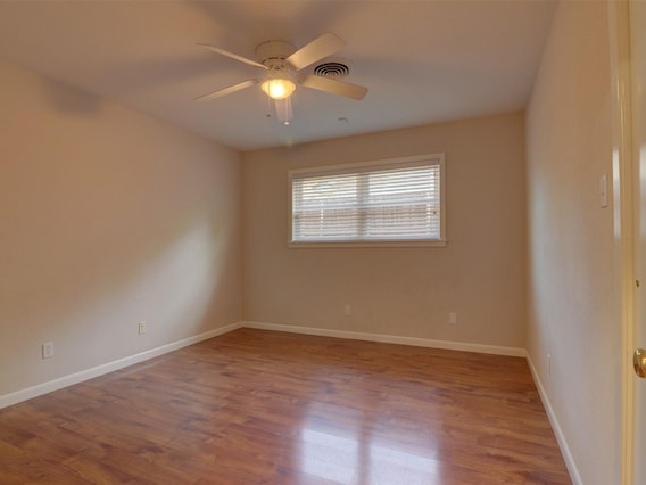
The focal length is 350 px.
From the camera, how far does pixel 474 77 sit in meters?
2.89

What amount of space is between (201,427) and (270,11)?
254 cm

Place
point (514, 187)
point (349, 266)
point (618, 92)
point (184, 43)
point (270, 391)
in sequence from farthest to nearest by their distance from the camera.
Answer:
1. point (349, 266)
2. point (514, 187)
3. point (270, 391)
4. point (184, 43)
5. point (618, 92)

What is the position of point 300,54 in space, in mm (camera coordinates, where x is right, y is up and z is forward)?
(-131, 1085, 2024)

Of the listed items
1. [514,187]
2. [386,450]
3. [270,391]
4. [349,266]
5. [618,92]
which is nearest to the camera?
[618,92]

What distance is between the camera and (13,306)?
2486 millimetres

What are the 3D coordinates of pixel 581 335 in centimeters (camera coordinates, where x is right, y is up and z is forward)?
(112, -40, 158)

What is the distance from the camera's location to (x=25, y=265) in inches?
101

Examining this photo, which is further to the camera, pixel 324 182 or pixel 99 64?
pixel 324 182

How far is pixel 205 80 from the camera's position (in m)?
2.81

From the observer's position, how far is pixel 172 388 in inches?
110

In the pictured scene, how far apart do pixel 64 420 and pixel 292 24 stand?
2922 mm

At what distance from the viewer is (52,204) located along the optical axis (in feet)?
9.02

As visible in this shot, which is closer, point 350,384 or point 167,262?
point 350,384

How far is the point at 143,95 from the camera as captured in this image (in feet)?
10.1

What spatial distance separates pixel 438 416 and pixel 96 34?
3.33 meters

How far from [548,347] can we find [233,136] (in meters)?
3.77

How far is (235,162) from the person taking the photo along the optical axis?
16.1ft

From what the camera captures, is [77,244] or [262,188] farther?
[262,188]

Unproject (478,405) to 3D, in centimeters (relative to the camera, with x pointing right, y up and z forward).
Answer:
(108, -115, 251)

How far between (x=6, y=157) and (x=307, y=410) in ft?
9.22

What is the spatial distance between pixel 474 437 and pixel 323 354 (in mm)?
1835

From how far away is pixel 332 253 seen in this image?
4.46 meters
